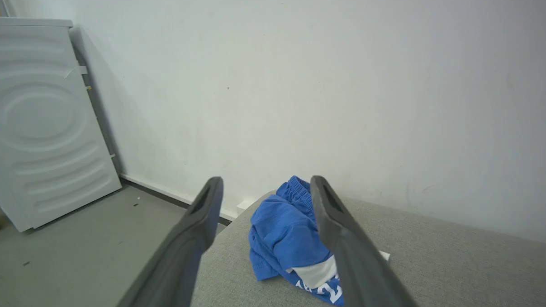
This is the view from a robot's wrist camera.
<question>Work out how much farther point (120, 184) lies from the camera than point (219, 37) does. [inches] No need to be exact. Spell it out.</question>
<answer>Thirty-four inches</answer>
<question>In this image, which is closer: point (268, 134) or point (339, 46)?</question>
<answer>Point (339, 46)</answer>
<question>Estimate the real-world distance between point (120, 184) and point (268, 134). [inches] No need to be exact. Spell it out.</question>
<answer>Fifty-two inches</answer>
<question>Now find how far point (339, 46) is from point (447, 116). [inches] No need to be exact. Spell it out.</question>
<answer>Ten inches</answer>
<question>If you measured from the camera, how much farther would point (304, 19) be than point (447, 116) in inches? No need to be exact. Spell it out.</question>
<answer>Three inches</answer>
